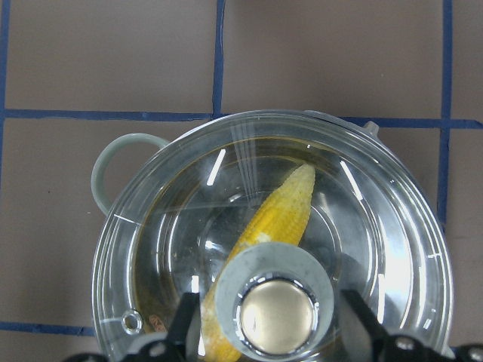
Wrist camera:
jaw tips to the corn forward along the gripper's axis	124 millimeters.
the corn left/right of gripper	Right.
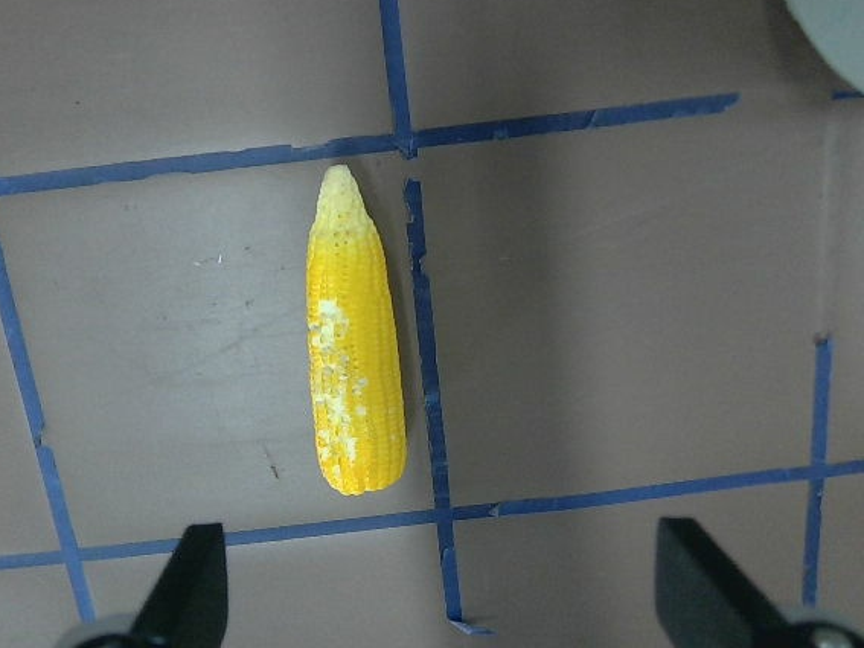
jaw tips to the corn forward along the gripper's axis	223 millimeters.
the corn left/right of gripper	Left.
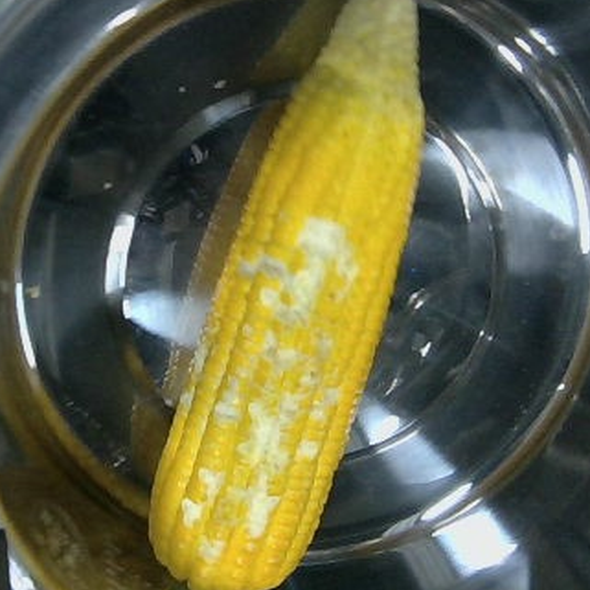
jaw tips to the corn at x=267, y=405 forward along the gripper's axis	71 millimeters.
